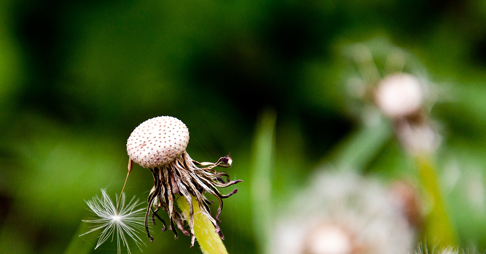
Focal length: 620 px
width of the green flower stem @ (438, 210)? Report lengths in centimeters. Looks like 0.4 cm.
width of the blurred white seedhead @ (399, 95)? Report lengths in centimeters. Looks like 1.0 cm.
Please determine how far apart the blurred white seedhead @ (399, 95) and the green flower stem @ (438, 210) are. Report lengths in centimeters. Around 3.3 cm.
